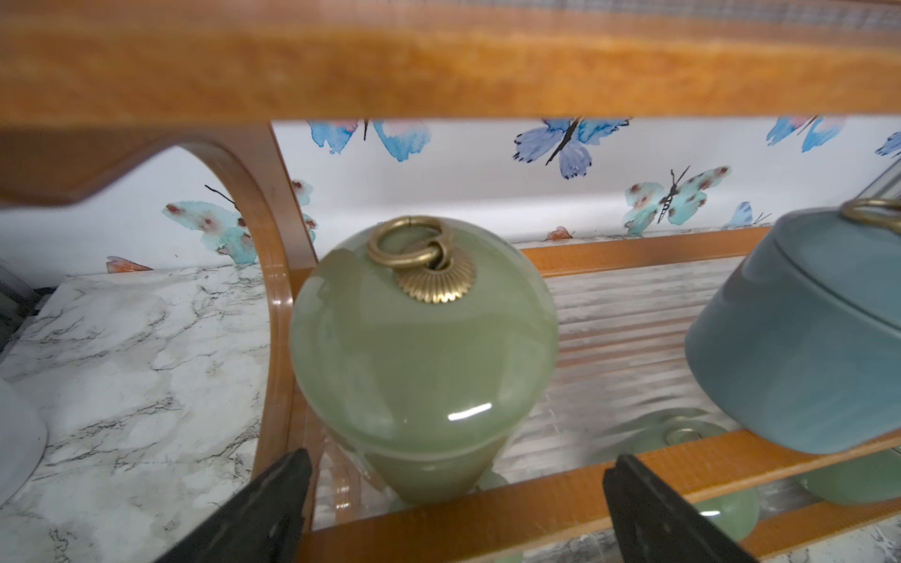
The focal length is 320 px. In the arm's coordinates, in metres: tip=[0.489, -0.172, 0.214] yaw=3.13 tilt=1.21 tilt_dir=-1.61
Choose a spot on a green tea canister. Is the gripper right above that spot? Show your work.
Green tea canister: at (423, 352)
Where the gripper would land: (455, 465)
Offset right in the image ≈ -0.011 m
Offset up in the image ≈ 0.012 m
Image right, in the arm's axes = (cos(yaw), sin(yaw)) = (cos(3.13), sin(3.13)) = (-1.000, 0.012)
Image up, in the arm's axes = (-sin(yaw), cos(yaw)) = (-0.012, -1.000)
Move = offset right * image right + offset up * image up = -0.011 * (-1.000, 0.012) + 0.012 * (-0.012, -1.000) = (0.011, -0.012) m
Goal = tip + move = (0.489, -0.172) + (0.011, -0.012) = (0.500, -0.184) m
Distance to move = sqrt(0.011^2 + (-0.012)^2) = 0.016 m
Lined up (within 0.02 m)? 0.016 < 0.02, so yes
